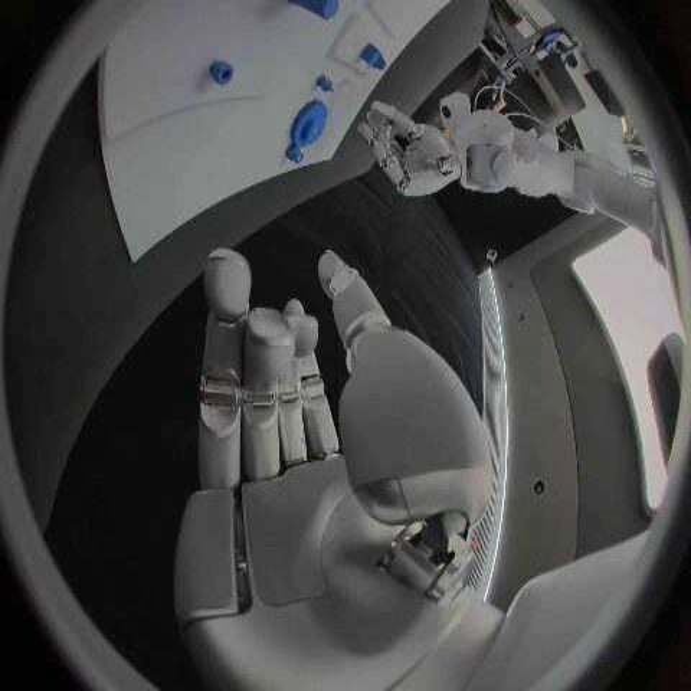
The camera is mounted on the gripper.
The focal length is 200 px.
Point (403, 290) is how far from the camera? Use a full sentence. The z-distance from the camera to point (403, 290) is 1.25 metres.
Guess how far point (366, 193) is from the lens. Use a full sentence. Looking through the camera, point (366, 193) is about 1.35 metres away.
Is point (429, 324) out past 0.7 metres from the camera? Yes
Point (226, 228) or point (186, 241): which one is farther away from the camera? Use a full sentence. For point (226, 228) versus point (186, 241), the deeper object is point (226, 228).
